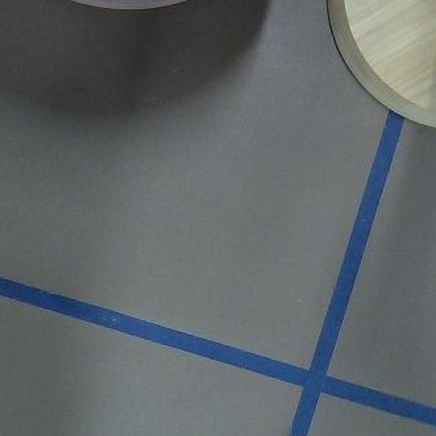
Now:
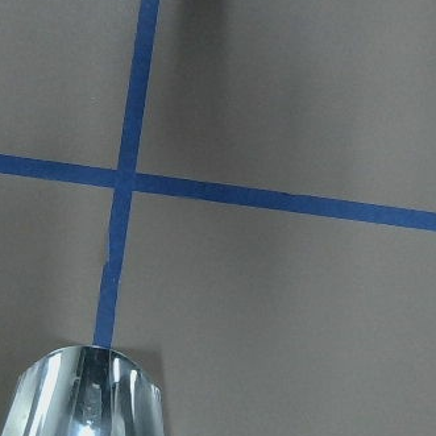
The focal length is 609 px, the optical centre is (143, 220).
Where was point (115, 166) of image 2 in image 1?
[308, 367]
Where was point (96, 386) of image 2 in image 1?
out of view
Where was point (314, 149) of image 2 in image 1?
out of view
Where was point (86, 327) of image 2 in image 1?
out of view
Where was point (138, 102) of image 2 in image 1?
[340, 310]
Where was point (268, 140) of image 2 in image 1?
out of view
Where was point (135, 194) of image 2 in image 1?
[322, 395]
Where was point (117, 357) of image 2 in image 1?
out of view
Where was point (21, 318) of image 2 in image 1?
out of view
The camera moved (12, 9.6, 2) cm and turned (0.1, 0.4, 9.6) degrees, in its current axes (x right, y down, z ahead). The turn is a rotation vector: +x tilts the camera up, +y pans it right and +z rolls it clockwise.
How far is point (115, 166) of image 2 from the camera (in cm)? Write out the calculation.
In image 1: (308, 367)
Lens distortion: small
With the camera's turn undone = (308, 367) rotated by (-0.1, -0.4, -9.6) degrees = (326, 339)
Parallax in x = 326 − 115 = 211 px
Pixels from centre = 326 − 143 = 183 px
Depth = (focal length × move right − pixels from centre × move ahead) ÷ parallax = (609 × 12 − 183 × 2) ÷ 211 = (7308 − 366) ÷ 211 = 6942 ÷ 211 = 32.9 cm
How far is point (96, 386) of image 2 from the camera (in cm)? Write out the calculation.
In image 1: out of view, so can't triangulate
Depth ≈ 31.1 cm
